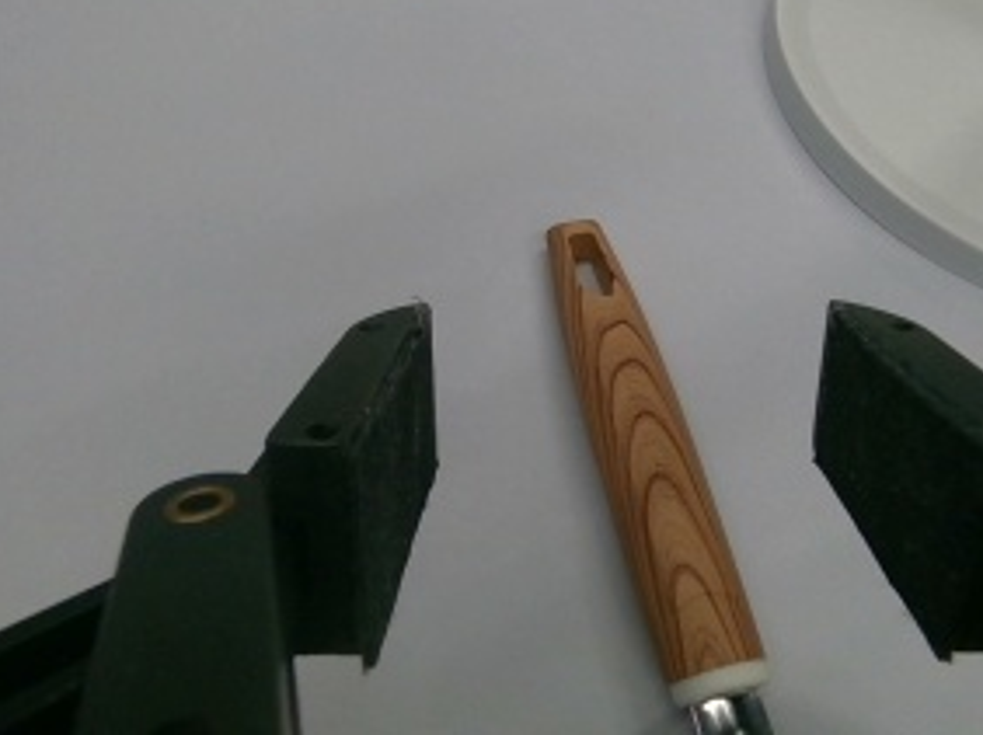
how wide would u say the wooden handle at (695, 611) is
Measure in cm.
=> Close to 2.0cm.
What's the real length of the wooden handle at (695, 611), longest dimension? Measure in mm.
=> I'd put the wooden handle at (695, 611) at 112mm.
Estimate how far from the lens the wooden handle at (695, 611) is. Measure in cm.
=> That's 14.8cm.
